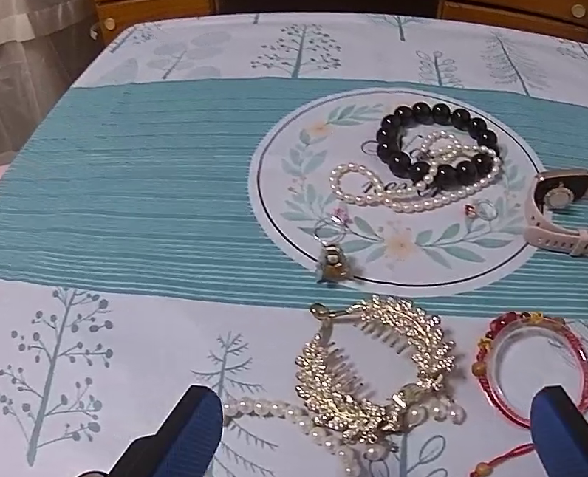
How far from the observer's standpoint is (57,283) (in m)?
0.26

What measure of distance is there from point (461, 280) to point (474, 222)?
47 millimetres

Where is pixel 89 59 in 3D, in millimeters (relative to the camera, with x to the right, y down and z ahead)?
(-589, -494, 1107)

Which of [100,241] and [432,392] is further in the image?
[100,241]

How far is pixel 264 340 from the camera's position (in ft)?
0.72

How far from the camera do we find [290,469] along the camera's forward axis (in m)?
0.18

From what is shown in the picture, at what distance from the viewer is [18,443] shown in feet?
0.62

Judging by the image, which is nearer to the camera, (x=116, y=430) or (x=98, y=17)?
(x=116, y=430)

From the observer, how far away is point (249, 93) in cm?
37.2

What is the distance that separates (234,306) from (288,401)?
2.35 inches

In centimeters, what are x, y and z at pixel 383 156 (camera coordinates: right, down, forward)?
(5.8, -5.5, 29.4)

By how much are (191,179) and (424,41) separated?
285 millimetres

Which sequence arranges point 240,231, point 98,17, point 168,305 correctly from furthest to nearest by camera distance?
point 98,17 > point 240,231 > point 168,305

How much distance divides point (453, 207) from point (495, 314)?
0.262ft

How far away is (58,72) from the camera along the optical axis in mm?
1045

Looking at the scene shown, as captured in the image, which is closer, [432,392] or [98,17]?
[432,392]

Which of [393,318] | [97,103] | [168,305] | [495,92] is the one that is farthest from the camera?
[97,103]

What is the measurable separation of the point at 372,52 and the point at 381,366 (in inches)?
12.49

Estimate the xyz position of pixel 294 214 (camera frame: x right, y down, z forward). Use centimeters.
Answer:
(0.0, -1.4, 27.3)

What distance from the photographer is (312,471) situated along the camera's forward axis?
175mm

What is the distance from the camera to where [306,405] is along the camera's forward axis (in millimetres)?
193

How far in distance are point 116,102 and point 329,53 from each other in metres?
0.21

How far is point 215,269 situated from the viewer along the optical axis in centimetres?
25.1
